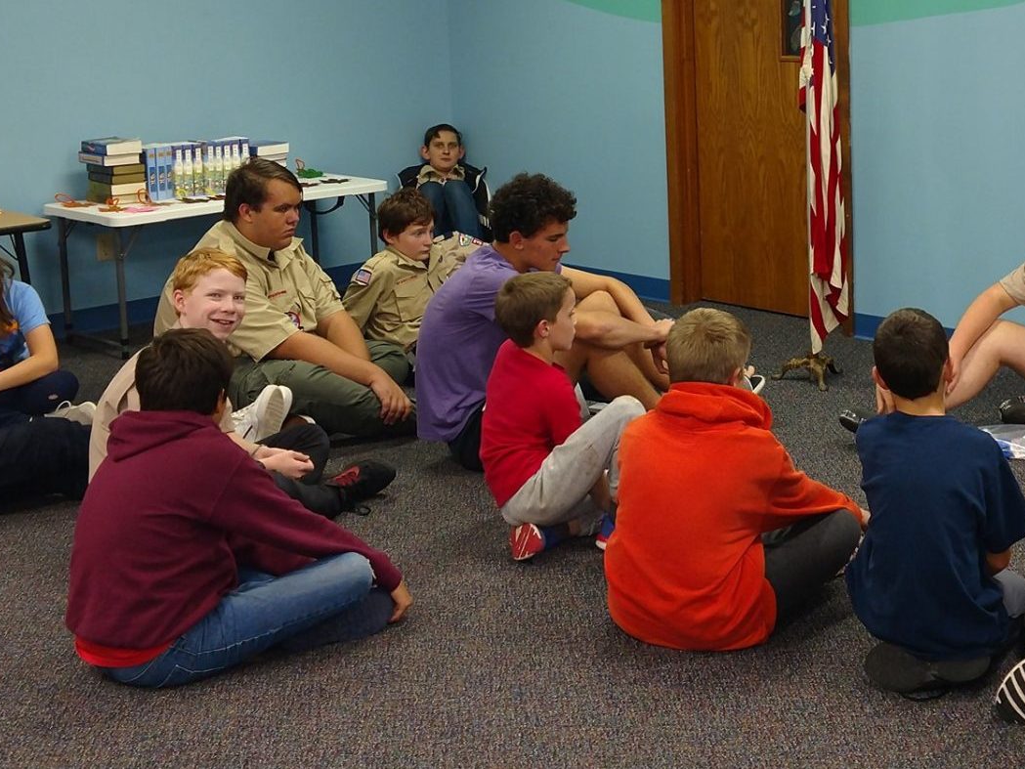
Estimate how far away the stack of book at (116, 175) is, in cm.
584.4
